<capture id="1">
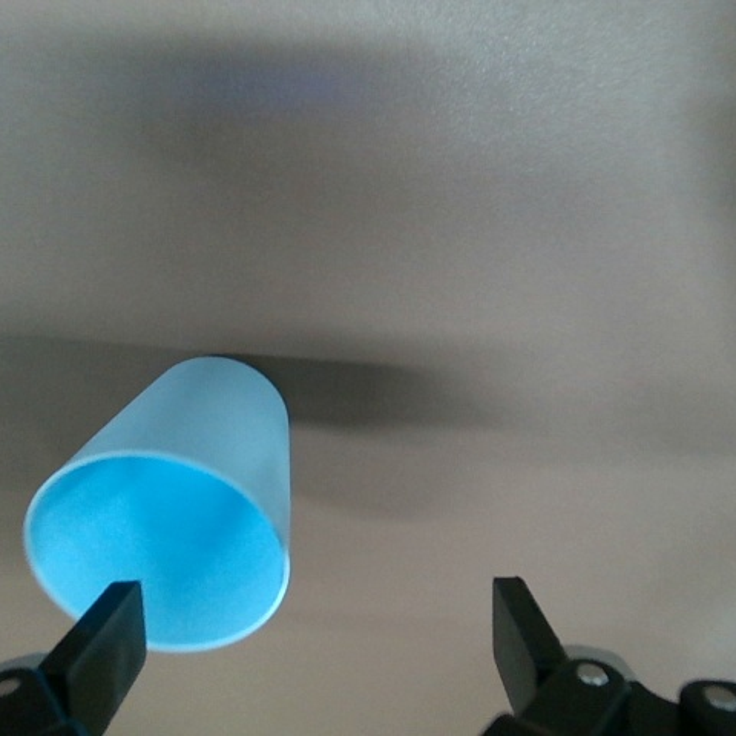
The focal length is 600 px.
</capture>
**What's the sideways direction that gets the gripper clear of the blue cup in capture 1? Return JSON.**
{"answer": "right"}

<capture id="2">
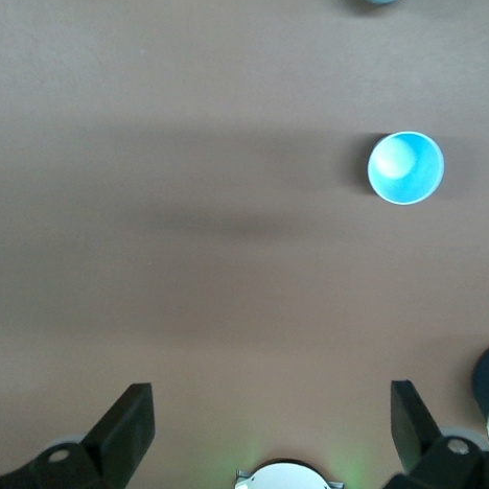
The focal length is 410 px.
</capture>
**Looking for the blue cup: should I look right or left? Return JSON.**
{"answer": "right"}

